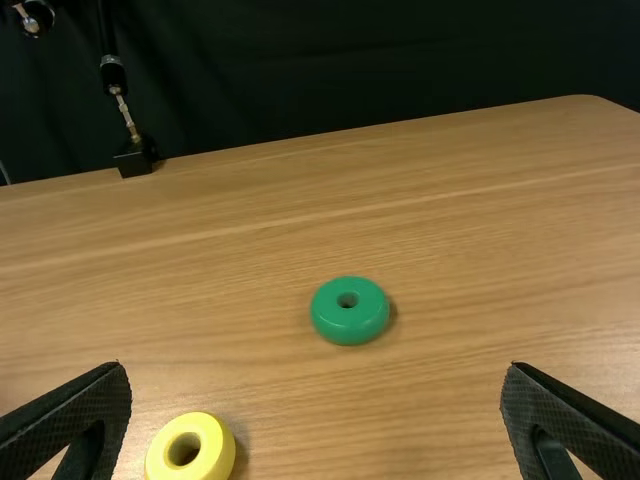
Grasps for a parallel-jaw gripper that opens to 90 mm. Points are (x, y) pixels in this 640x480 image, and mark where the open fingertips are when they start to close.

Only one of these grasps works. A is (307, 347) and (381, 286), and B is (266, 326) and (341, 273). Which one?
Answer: A

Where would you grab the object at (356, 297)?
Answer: [[299, 321], [402, 310]]

